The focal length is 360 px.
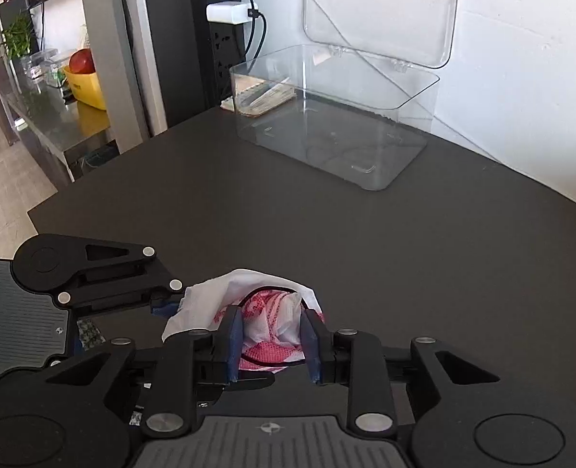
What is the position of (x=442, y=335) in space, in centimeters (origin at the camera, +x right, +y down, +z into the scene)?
(13.0, 8.5, 27.1)

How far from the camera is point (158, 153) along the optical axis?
494mm

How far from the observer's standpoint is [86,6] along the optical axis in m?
0.513

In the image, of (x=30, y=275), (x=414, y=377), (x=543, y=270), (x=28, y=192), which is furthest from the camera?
(x=28, y=192)

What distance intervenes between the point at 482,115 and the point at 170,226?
0.445 m

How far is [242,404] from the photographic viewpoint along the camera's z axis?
23.7 cm

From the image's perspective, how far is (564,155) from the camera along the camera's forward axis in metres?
0.377

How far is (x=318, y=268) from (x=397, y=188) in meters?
0.157

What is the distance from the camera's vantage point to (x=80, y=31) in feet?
3.779

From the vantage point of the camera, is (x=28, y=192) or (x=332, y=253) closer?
(x=332, y=253)

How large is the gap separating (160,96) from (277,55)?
0.743 feet

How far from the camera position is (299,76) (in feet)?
1.960

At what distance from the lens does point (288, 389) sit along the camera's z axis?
0.246 meters

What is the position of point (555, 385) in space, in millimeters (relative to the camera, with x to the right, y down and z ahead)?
(232, 129, 221)

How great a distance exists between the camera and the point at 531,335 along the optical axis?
260 mm

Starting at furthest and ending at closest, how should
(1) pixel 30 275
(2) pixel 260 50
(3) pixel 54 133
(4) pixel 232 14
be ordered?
1. (3) pixel 54 133
2. (2) pixel 260 50
3. (4) pixel 232 14
4. (1) pixel 30 275

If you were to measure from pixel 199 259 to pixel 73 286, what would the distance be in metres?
0.188

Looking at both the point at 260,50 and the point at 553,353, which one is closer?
the point at 553,353

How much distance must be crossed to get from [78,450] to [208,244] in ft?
1.041

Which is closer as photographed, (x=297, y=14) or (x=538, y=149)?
(x=538, y=149)

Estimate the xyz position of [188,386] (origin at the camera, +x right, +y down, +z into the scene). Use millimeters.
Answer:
(-21, 32, 68)

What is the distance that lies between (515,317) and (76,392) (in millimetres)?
337

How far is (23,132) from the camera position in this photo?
176.9 centimetres
